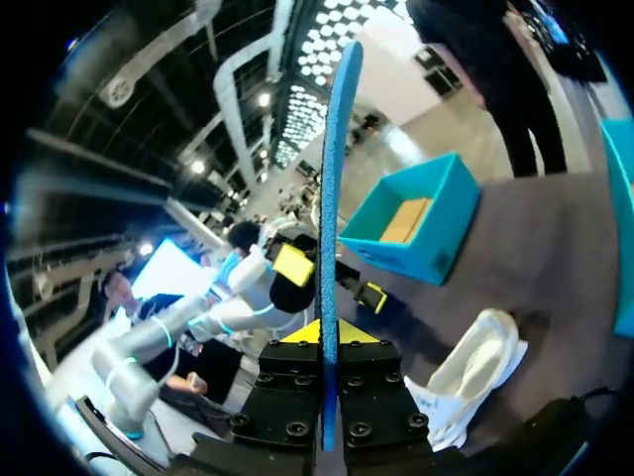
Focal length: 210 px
(1) Tell me the distance from the viewpoint to the spot at pixel (357,200). (Unit: metres)
Solution: 4.08
(2) Distance, the spot at pixel (172,191) to the spot at pixel (421,113) in metres?
Solution: 8.21
(3) What is the distance between the camera and the spot at pixel (335,368) in metres?
Solution: 0.08
(4) Checking: how far is the spot at pixel (421,113) from my camera right now in metres?
Solution: 4.51
